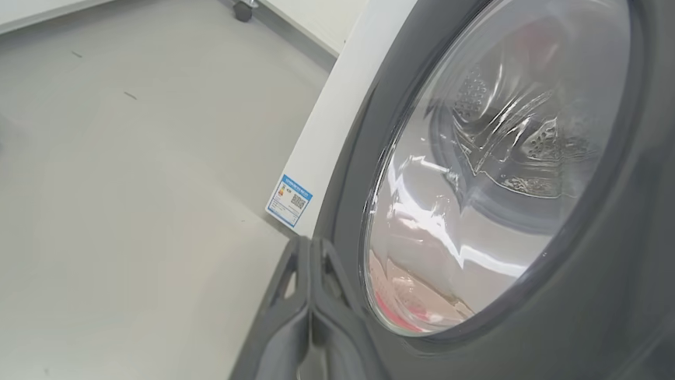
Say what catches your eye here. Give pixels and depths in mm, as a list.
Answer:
- blue label (288, 199): 685 mm

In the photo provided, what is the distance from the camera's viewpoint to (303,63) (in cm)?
108.8

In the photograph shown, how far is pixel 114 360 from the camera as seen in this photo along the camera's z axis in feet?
1.440

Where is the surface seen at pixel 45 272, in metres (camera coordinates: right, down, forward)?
(-0.371, 0.104, 0.454)

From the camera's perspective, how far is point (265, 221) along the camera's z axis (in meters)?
0.683

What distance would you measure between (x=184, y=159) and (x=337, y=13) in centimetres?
62.1

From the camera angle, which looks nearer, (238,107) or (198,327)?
(198,327)

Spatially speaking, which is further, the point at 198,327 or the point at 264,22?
the point at 264,22

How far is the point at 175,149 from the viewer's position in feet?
2.219

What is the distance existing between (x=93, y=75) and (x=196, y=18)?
381 mm

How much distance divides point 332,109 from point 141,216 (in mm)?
333

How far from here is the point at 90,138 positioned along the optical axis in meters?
0.598

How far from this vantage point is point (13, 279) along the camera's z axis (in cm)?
43.0

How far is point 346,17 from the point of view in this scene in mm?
1039

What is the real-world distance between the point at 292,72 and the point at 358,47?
0.562 m

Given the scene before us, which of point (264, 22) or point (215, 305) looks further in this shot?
point (264, 22)

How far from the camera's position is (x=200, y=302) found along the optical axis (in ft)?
1.763

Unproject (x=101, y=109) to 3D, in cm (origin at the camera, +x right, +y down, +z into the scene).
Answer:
(-40.7, -14.0, 64.1)
